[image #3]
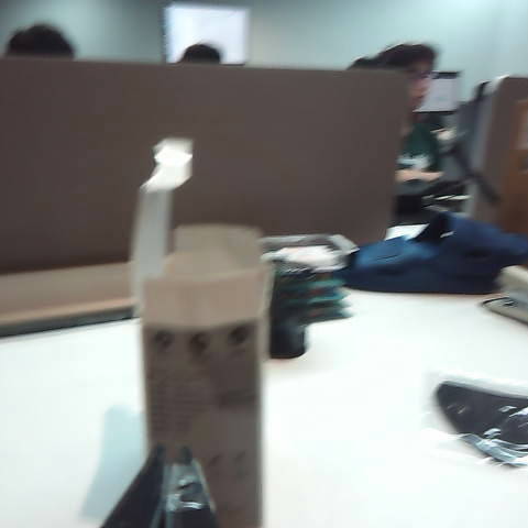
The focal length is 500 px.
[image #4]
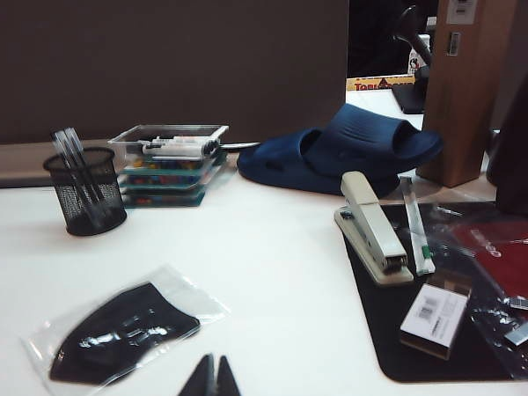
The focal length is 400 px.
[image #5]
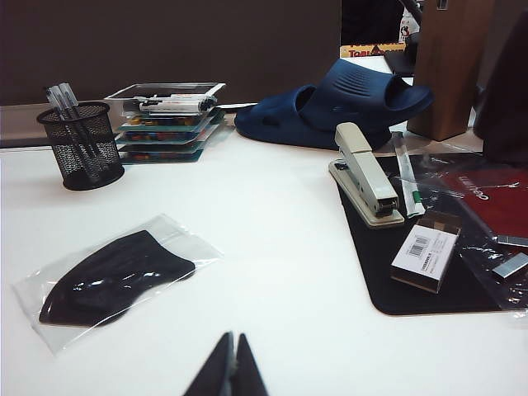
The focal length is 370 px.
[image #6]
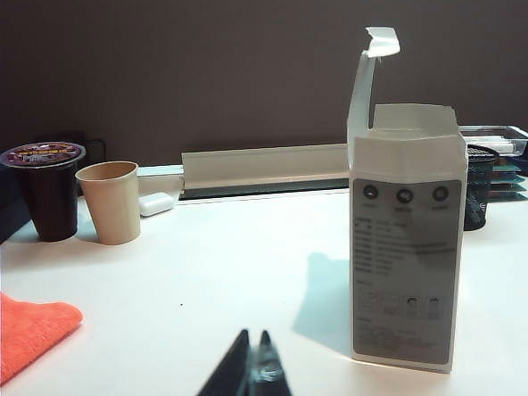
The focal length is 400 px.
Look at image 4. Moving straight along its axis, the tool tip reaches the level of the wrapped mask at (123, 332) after 0.195 m.
